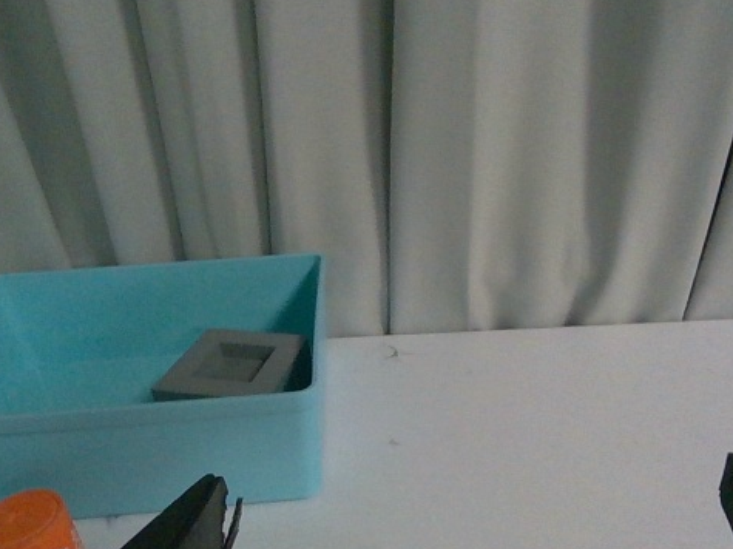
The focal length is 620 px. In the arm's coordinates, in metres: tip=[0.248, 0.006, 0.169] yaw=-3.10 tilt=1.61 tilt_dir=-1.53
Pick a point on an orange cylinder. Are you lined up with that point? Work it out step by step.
Orange cylinder: at (23, 538)
Where the gripper would land if it went straight down: below the image
Error right in the image ≈ -0.216 m
Error up in the image ≈ 0.160 m
Image right, in the arm's axes = (cos(yaw), sin(yaw)) = (cos(-3.10), sin(-3.10)) = (-0.999, -0.042)
Image up, in the arm's axes = (-sin(yaw), cos(yaw)) = (0.042, -0.999)
Move = error right × image right + error up × image up = -0.216 × (-0.999, -0.042) + 0.160 × (0.042, -0.999) = (0.223, -0.151) m
Target = tip + move = (0.248, 0.006) + (0.223, -0.151) = (0.471, -0.145) m
Distance to move = √(0.223² + (-0.151)²) = 0.269 m
Lined up (within 0.02 m)? 0.269 ≥ 0.02, so no
